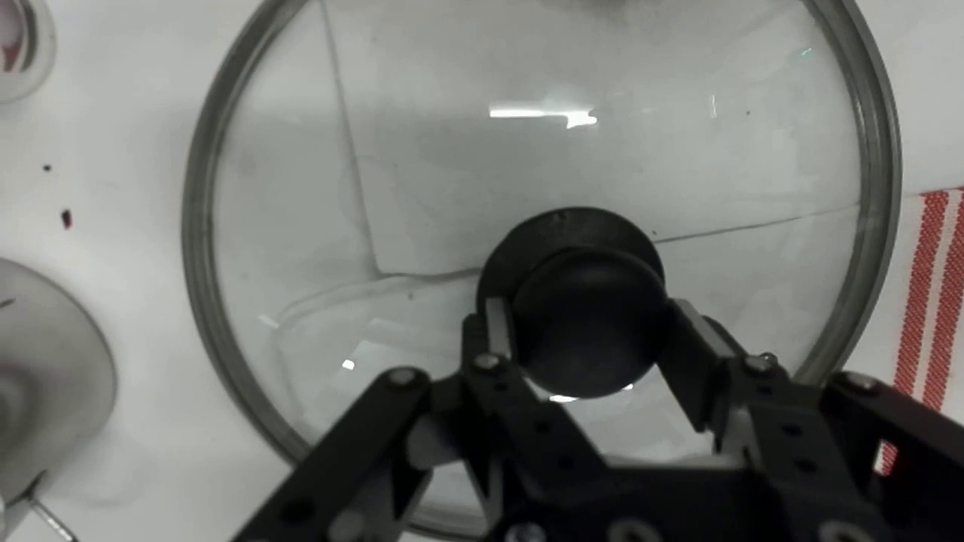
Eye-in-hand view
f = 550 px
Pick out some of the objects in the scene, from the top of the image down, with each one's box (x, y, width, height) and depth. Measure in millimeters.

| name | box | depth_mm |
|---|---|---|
| red striped towel | [847, 189, 117, 233] | 234 |
| metal cup | [0, 259, 116, 281] | 201 |

